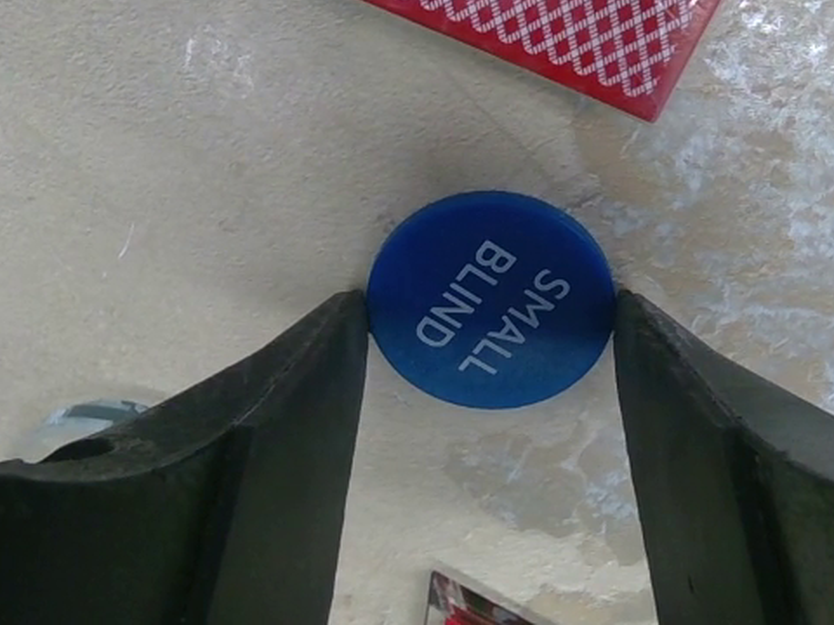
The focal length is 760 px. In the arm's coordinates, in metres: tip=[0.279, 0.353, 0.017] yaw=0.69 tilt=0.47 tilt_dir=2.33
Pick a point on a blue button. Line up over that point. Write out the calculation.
Blue button: at (489, 278)
Going straight down, the gripper lands at: (485, 352)
Error right in the image ≈ 0.002 m
Error up in the image ≈ 0.018 m
Image right, in the arm's axes = (cos(yaw), sin(yaw)) = (cos(0.69), sin(0.69)) = (0.771, 0.637)
Image up, in the arm's axes = (-sin(yaw), cos(yaw)) = (-0.637, 0.771)
Move = error right × image right + error up × image up = 0.002 × (0.771, 0.637) + 0.018 × (-0.637, 0.771) = (-0.010, 0.015) m
New position = tip + move = (0.279, 0.353) + (-0.010, 0.015) = (0.269, 0.368) m
Length of the move = √((-0.010)² + 0.015²) = 0.018 m
Lined up to begin with (within 0.02 m)? 0.018 < 0.02, so yes
